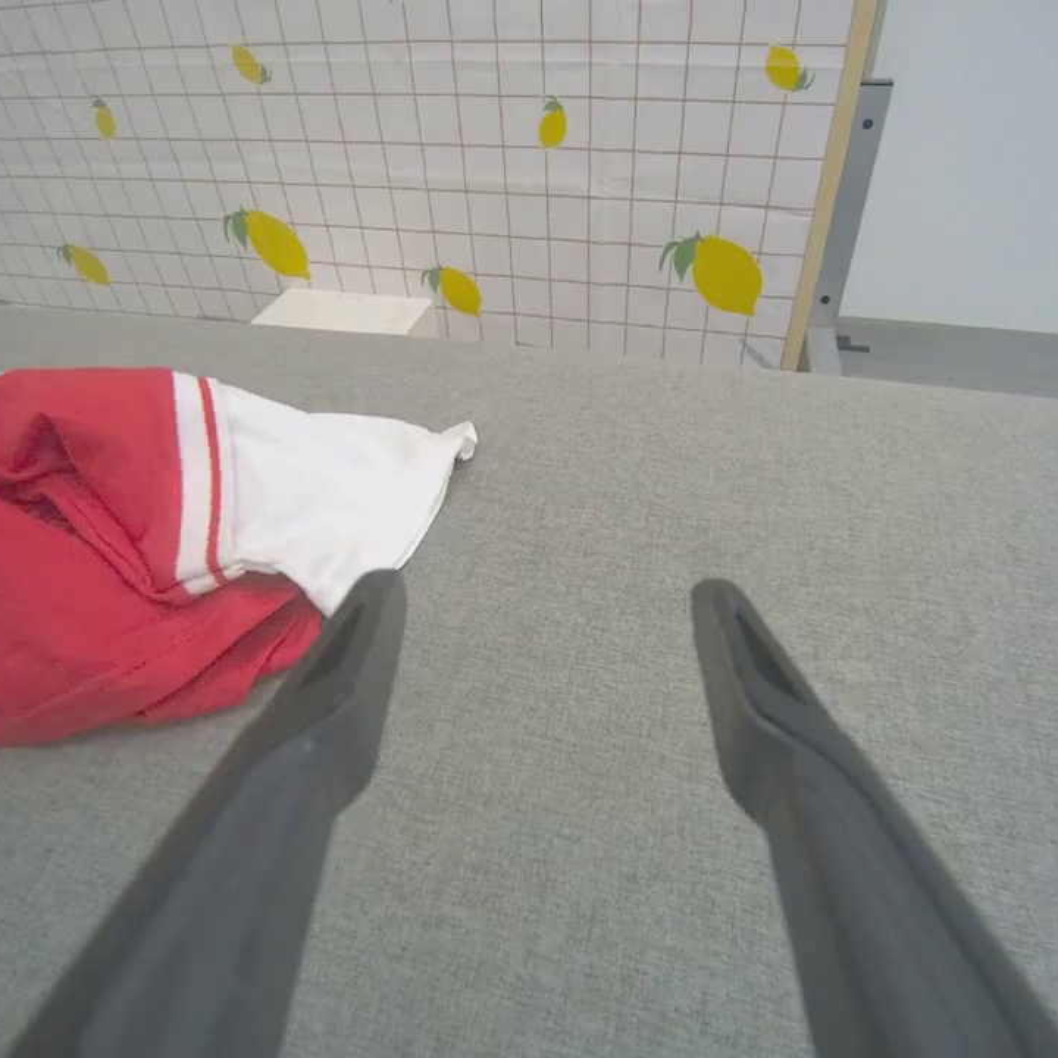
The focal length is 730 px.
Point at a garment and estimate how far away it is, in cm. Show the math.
Position in the image: (22, 544)
Endpoints: (73, 368), (77, 733)
Size in the image = sqrt((77 - 73)^2 + (733 - 368)^2) = 365 px
Real size ≈ 12.2 cm
Depth = focal length * real size / size in the image = 730 * 12.2 / 365 = 24.4 cm
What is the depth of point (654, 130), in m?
0.763
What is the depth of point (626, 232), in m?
0.843
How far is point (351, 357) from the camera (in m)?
0.421
